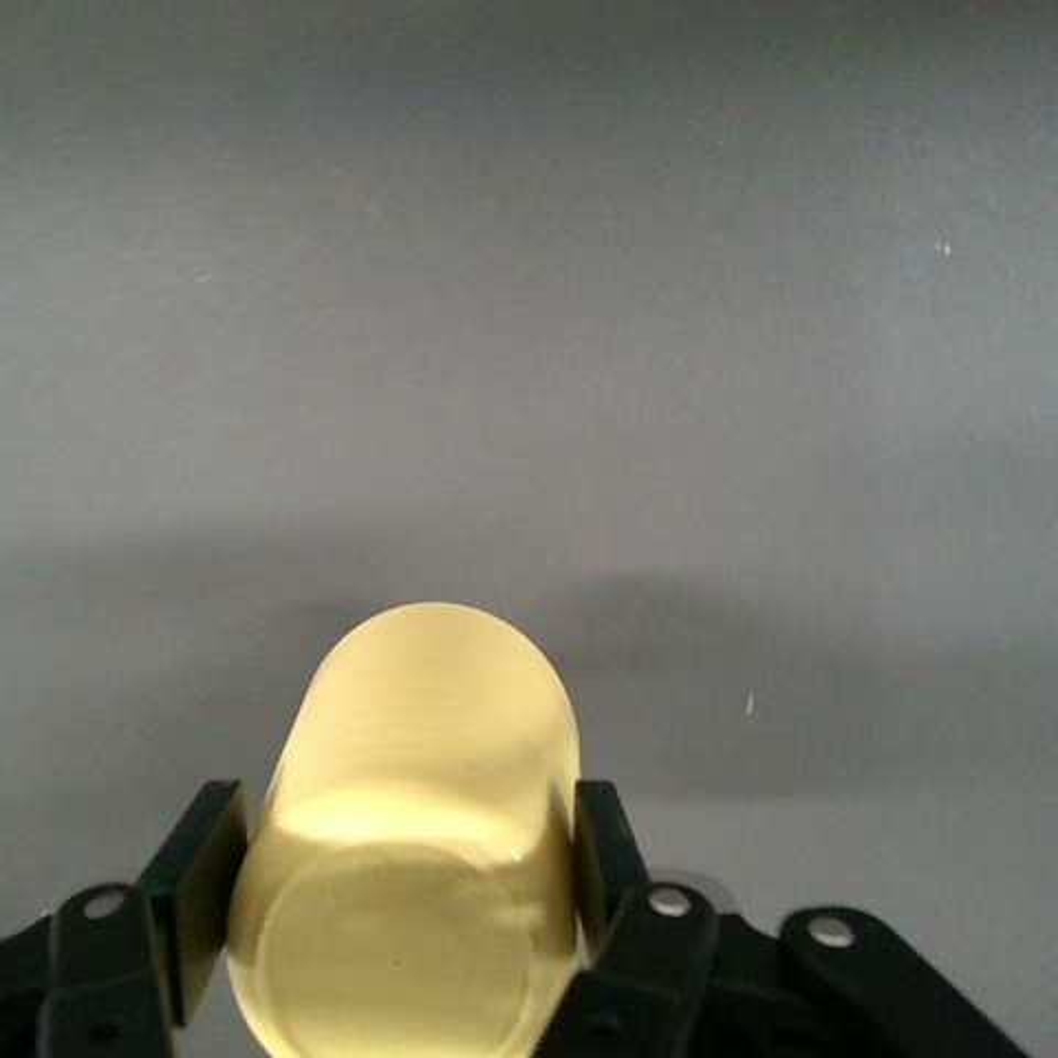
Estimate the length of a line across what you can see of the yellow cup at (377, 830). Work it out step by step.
True span ≈ 5.2 cm
Opposite edges: (259, 828), (572, 835)
Apparent span = √((572 - 259)² + (835 - 828)²) = 313 px
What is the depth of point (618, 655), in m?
0.295
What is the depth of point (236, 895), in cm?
13.9
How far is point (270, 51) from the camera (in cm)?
26.8
